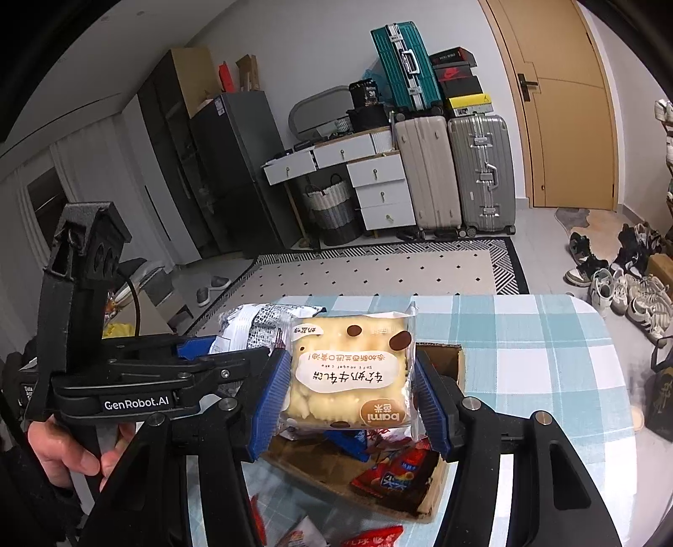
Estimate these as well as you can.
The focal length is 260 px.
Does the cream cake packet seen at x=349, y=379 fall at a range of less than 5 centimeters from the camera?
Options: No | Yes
No
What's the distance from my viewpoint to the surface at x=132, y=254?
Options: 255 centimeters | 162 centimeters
255 centimeters
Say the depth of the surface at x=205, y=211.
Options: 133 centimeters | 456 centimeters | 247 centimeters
247 centimeters
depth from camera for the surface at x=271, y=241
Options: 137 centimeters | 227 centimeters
227 centimeters
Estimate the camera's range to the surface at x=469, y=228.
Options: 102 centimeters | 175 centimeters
175 centimeters
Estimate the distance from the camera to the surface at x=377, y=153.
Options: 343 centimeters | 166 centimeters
166 centimeters
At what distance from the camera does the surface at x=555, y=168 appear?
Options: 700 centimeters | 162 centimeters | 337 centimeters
162 centimeters
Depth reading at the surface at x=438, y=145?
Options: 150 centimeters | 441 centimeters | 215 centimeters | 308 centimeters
150 centimeters
